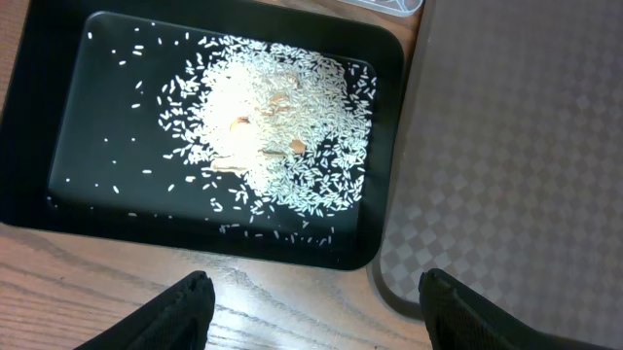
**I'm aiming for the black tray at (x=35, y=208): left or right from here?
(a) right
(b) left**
b

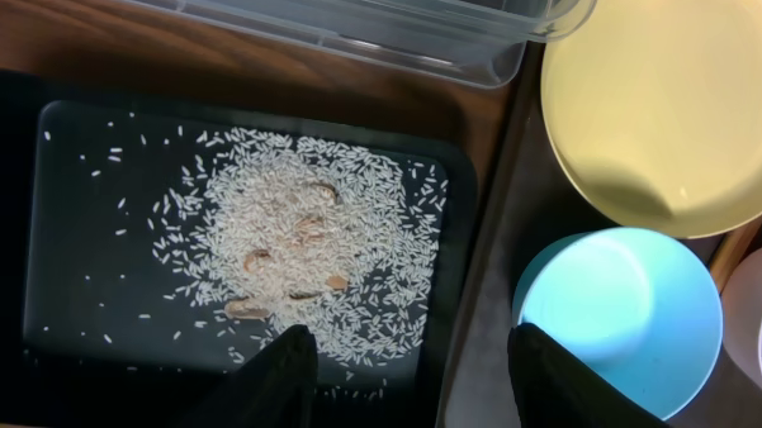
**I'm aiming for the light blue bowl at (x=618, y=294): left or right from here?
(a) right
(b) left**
a

